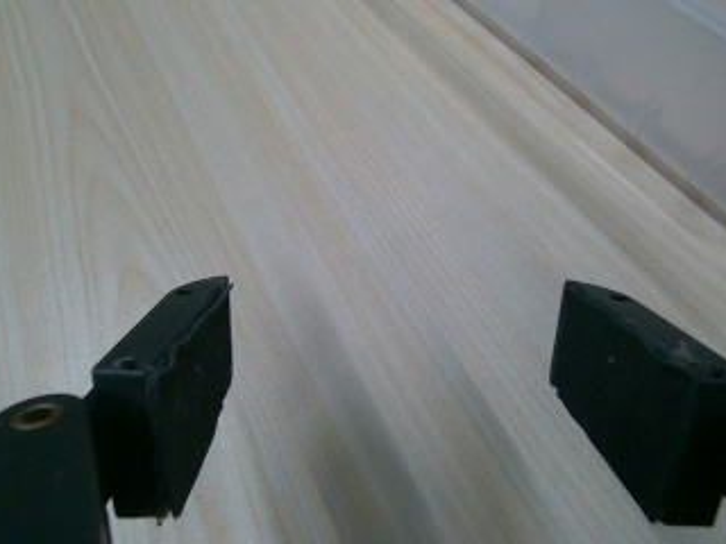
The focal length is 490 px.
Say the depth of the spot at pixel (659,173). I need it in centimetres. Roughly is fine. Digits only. 16
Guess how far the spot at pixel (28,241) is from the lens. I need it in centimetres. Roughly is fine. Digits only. 16
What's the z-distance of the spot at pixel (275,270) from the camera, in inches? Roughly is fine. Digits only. 6
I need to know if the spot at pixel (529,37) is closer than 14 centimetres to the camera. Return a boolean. false
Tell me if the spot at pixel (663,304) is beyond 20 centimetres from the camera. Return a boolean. false
